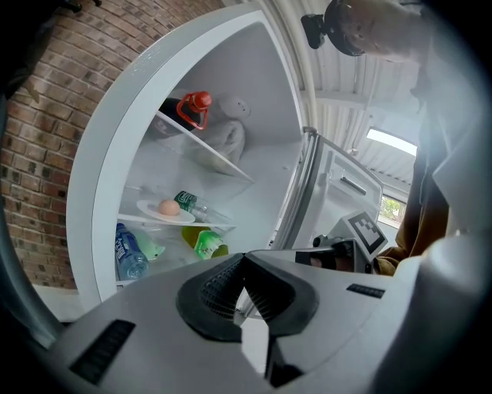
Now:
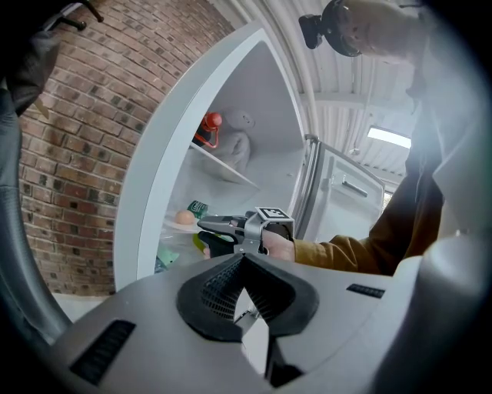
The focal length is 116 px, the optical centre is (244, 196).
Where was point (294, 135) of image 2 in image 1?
[291, 127]
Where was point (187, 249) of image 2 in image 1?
[174, 243]
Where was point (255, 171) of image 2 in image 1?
[249, 164]
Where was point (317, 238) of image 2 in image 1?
[312, 236]
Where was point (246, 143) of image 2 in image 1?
[241, 133]
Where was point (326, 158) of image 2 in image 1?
[324, 153]
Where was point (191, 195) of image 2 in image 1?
[179, 185]
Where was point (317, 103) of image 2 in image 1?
[317, 101]
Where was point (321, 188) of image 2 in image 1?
[318, 184]
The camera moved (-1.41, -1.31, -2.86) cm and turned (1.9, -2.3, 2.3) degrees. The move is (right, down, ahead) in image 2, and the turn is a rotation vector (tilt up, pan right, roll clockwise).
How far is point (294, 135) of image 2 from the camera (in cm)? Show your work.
In image 1: (291, 127)
Lens distortion: too large to triangulate
Depth by eye ≈ 39.5 cm
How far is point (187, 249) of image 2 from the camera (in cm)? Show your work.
In image 1: (174, 243)
Lens distortion: too large to triangulate
Depth by eye ≈ 53.7 cm
